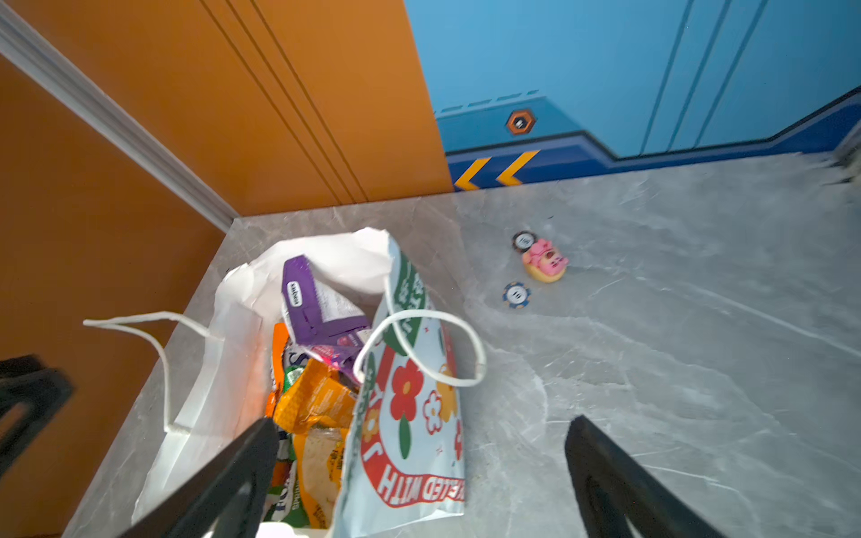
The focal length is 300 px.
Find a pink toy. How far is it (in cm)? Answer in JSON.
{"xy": [545, 264], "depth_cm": 43.2}
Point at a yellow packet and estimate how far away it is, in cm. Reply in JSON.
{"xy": [318, 402], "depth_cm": 25.8}
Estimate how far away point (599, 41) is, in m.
0.388
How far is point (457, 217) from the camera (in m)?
0.572
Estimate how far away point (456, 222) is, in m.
0.566
